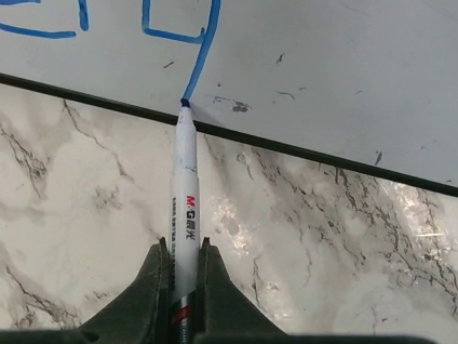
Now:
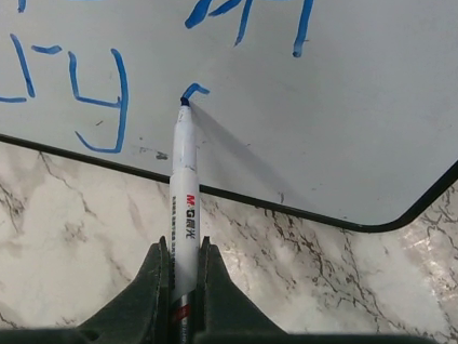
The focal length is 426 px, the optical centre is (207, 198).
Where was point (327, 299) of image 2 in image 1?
[400, 276]
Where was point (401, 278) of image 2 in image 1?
out of view
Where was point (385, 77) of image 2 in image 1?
out of view
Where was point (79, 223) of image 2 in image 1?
[113, 188]
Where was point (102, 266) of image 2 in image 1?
[139, 236]
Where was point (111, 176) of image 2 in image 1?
[152, 134]
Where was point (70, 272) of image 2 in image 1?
[102, 242]
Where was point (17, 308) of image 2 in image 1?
[41, 280]
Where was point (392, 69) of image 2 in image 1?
out of view
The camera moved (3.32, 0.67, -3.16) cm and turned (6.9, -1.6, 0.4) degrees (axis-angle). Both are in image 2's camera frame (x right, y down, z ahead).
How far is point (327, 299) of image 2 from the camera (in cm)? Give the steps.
Match in image 1: (400, 276)
Lens distortion: small
Without the rotation = (400, 276) rotated by (-6.9, 1.6, -0.4) degrees = (421, 330)
Shift in x = 421 - 327 = 94 px
Pixels from centre = 421 - 207 = 214 px
Depth = (focal length * move right - pixels from centre * move ahead) / shift = (426 * 3.32 - 214 * (-3.16)) / 94 = (1414.32 - (-676.24)) / 94 = 2090.56 / 94 = 22.2 cm
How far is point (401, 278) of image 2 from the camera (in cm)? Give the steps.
Match in image 1: out of view, so can't triangulate
Depth by eye: about 20.8 cm
